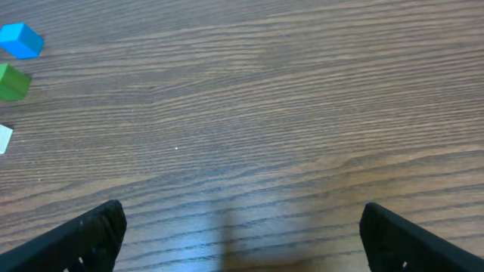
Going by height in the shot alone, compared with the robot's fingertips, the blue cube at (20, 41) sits higher.
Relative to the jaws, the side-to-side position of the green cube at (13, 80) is 24 centimeters left.
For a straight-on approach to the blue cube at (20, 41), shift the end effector 25 centimeters left and 4 centimeters up.
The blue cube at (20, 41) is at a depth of 27 centimeters.
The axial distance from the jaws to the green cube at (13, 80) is 17 centimeters.
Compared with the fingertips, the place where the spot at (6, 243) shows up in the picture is lower.
